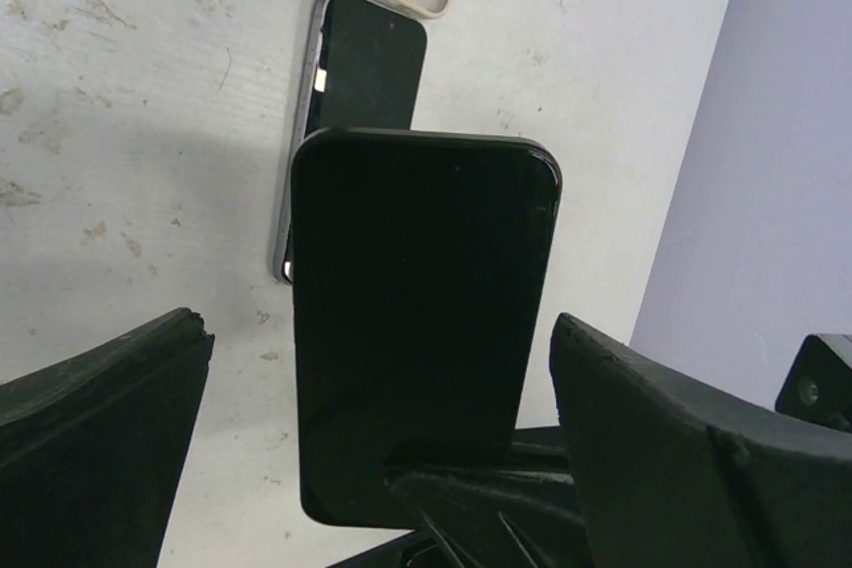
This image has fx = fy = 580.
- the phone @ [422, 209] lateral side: right
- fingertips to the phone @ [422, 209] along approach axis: 1.0 in
